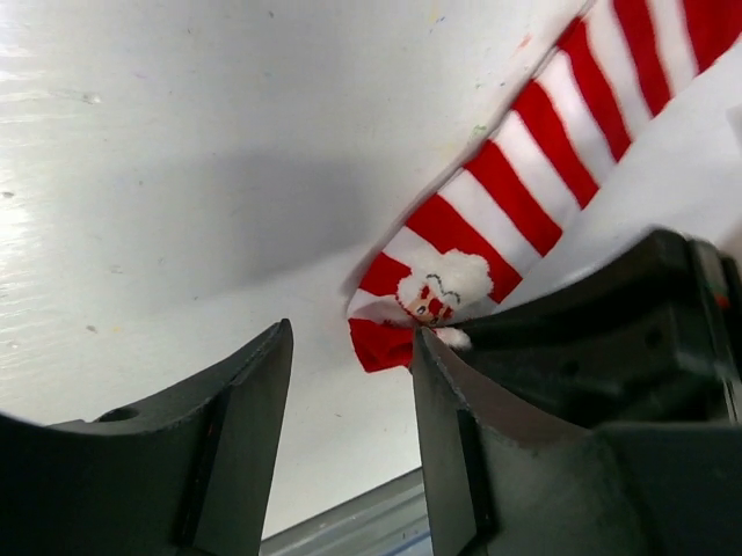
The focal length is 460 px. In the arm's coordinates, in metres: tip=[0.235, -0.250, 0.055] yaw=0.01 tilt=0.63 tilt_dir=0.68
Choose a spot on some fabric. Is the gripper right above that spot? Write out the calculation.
Fabric: at (627, 55)
Where the gripper would land: (296, 272)
Offset right in the image ≈ 0.163 m
Offset up in the image ≈ 0.079 m
Image right, in the arm's axes = (cos(yaw), sin(yaw)) = (cos(0.01), sin(0.01)) = (1.000, 0.010)
Image up, in the arm's axes = (-sin(yaw), cos(yaw)) = (-0.010, 1.000)
Move = offset right · image right + offset up · image up = 0.163 · (1.000, 0.010) + 0.079 · (-0.010, 1.000) = (0.162, 0.081) m
Goal = tip + move = (0.235, -0.250) + (0.162, 0.081) = (0.397, -0.169) m
Length of the move = √(0.162² + 0.081²) = 0.181 m
Lined up (within 0.02 m)? 0.181 ≥ 0.02, so no
